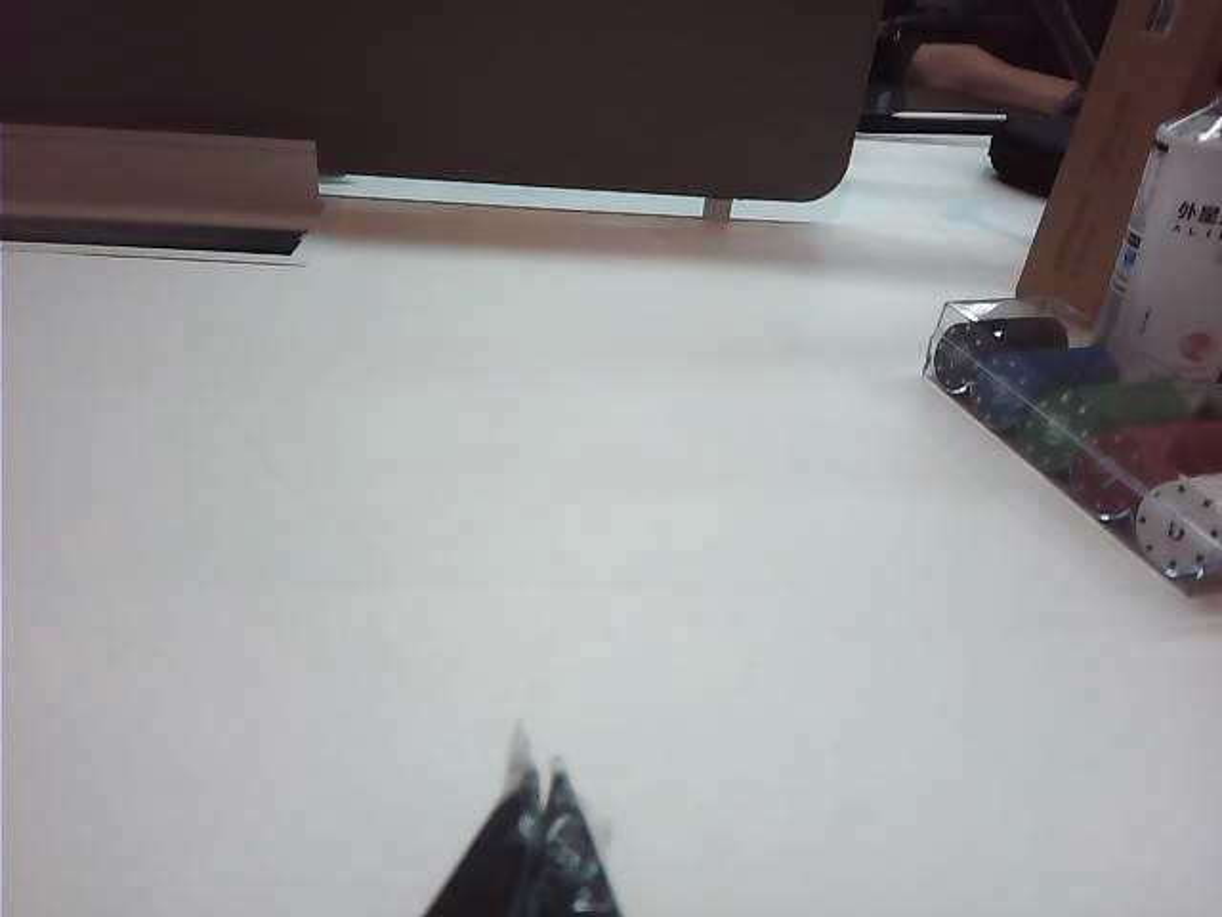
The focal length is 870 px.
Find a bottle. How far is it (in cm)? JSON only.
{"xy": [1182, 237], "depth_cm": 43.5}
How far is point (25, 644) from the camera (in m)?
0.294
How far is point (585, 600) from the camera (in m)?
0.335
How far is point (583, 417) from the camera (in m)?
0.453
